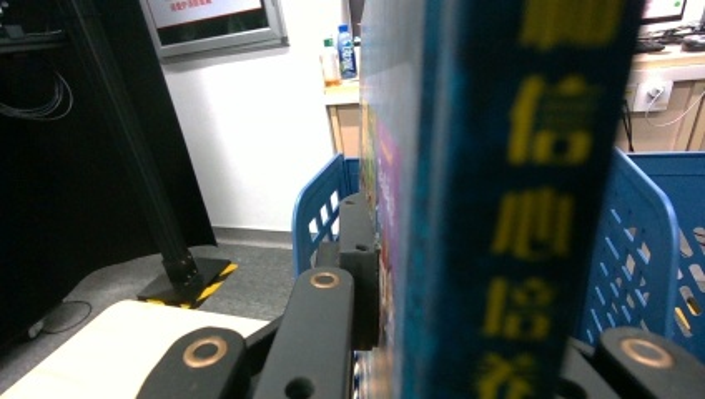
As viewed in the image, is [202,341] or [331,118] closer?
[202,341]

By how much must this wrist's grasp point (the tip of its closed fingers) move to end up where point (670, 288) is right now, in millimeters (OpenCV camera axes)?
(115, 28, 27)

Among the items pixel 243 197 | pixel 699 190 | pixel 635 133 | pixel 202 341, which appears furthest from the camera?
pixel 243 197

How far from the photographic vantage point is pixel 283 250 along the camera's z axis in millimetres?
1768

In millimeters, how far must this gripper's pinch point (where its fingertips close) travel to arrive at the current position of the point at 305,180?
1527

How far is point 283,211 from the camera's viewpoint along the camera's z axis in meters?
1.743

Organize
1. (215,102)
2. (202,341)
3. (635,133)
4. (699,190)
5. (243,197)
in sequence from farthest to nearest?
(243,197) > (215,102) > (635,133) > (699,190) > (202,341)

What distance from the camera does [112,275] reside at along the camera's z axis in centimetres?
168.4

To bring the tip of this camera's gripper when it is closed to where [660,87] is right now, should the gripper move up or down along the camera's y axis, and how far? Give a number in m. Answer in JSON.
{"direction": "up", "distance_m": 0.338}

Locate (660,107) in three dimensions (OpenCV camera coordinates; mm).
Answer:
(933, -278, 1080)

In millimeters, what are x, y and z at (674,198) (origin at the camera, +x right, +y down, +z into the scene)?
(184, 0, 204)

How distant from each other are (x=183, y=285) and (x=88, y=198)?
1.703ft

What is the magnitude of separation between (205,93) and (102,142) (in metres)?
0.443

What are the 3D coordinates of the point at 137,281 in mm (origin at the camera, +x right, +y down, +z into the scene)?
(-992, 382, 1663)

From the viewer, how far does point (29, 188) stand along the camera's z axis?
49.88 inches

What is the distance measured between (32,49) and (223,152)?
728 millimetres

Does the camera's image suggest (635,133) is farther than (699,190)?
Yes

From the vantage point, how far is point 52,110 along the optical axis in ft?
4.118

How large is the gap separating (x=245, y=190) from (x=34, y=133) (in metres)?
0.795

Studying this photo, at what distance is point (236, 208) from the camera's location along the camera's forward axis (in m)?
1.819

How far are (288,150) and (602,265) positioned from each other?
1450 millimetres

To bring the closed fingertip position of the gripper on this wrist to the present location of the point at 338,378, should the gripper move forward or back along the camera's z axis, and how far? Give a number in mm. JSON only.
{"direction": "back", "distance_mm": 60}

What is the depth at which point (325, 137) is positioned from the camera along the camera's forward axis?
1496mm

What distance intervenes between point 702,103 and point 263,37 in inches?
56.99

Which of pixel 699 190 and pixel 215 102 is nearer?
pixel 699 190

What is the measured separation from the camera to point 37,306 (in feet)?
4.533

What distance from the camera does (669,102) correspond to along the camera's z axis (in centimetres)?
107.9
